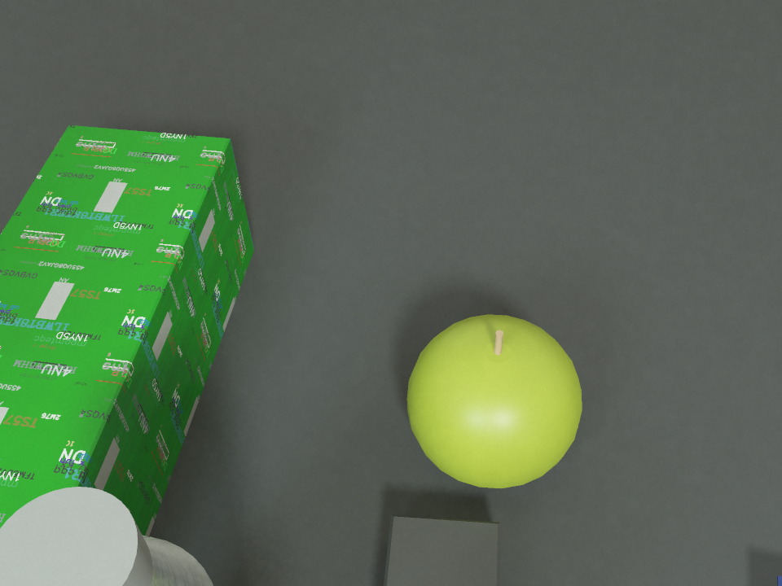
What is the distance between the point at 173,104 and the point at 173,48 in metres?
0.054

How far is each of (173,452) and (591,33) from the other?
0.339 meters

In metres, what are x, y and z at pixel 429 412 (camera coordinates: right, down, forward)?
(0.013, 0.040, 0.306)

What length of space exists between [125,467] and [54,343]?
47mm

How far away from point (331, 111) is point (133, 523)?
0.334 meters

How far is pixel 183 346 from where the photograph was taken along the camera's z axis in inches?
13.39

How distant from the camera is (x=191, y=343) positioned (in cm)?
34.8

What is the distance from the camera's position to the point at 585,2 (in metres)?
0.544

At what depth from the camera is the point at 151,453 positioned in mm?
319

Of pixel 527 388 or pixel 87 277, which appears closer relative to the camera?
pixel 527 388

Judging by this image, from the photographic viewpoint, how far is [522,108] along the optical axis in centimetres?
48.0

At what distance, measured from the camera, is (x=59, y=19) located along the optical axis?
553mm

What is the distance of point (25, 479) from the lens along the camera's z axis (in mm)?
267

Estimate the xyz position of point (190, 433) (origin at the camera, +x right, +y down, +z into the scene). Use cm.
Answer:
(-7.8, 5.5, 35.4)

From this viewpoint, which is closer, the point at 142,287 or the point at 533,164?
the point at 142,287

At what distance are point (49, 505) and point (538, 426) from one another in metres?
0.162

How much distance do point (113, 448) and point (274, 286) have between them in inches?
5.19

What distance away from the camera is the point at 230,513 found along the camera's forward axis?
0.331m

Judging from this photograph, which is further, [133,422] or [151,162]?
[151,162]

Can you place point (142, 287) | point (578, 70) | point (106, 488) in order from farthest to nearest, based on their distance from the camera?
point (578, 70) > point (142, 287) > point (106, 488)

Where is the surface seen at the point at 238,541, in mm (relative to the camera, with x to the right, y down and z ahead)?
(-54, 88, 324)

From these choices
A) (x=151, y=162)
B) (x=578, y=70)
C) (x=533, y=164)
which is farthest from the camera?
(x=578, y=70)

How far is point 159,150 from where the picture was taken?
0.364m
